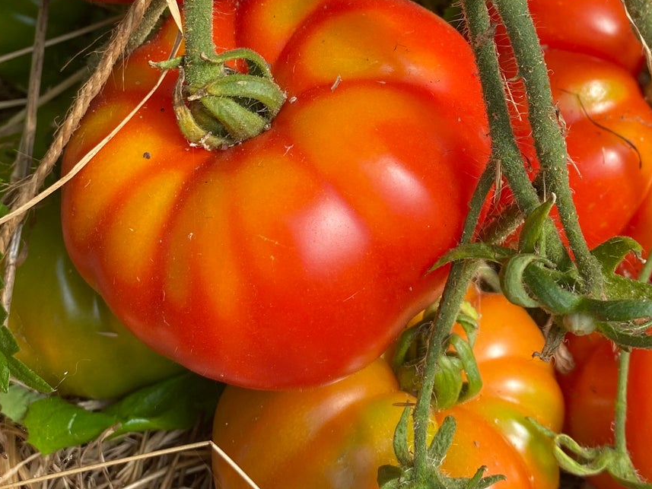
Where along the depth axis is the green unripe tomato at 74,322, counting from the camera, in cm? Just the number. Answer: 39.5
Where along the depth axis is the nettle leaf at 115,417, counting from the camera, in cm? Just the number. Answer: 40.8
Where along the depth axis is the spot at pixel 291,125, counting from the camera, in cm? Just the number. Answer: 33.4
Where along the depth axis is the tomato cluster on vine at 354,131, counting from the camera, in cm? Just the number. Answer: 32.8
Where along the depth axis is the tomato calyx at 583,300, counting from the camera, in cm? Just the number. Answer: 29.7
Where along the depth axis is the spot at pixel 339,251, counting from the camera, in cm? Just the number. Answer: 32.4
